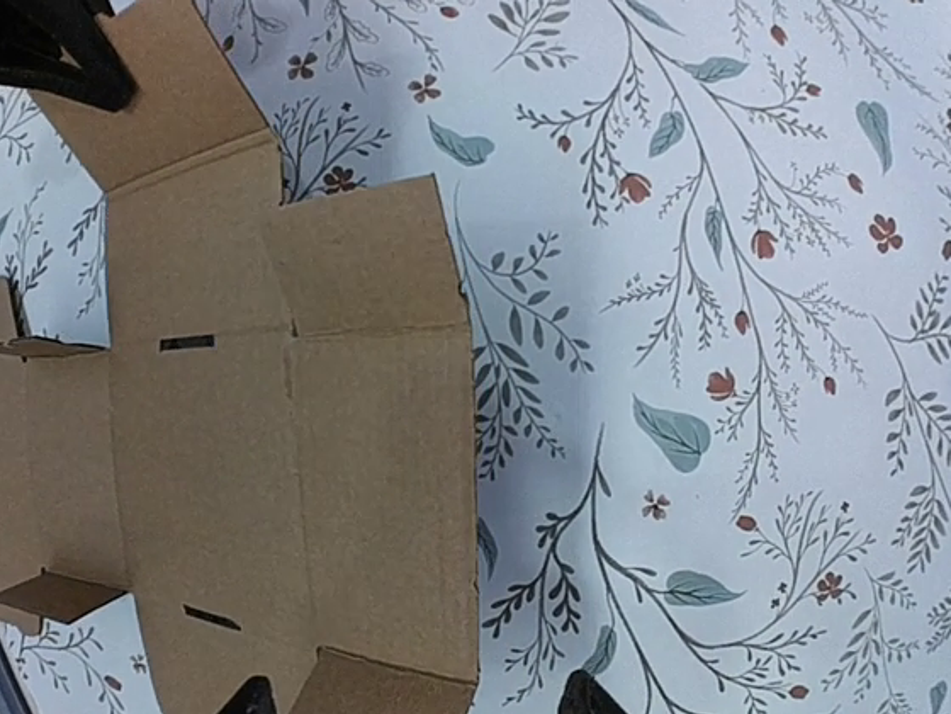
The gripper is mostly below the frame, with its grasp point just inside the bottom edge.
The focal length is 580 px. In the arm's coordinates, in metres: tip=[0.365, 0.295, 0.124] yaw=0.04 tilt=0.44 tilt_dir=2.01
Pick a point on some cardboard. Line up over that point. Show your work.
Cardboard: at (250, 466)
Going straight down, the gripper lands at: (457, 584)
Offset right in the picture ≈ -0.070 m
Offset up in the picture ≈ 0.031 m
Picture right, in the arm's axes = (cos(yaw), sin(yaw)) = (cos(0.04), sin(0.04)) = (0.999, 0.040)
Picture up, in the arm's axes = (-sin(yaw), cos(yaw)) = (-0.040, 0.999)
Move = offset right · picture right + offset up · picture up = -0.070 · (0.999, 0.040) + 0.031 · (-0.040, 0.999) = (-0.071, 0.028) m
Goal = tip + move = (0.365, 0.295) + (-0.071, 0.028) = (0.294, 0.323) m
Length of the move = √((-0.071)² + 0.028²) = 0.076 m
Lined up to begin with (within 0.02 m)? 0.076 ≥ 0.02, so no
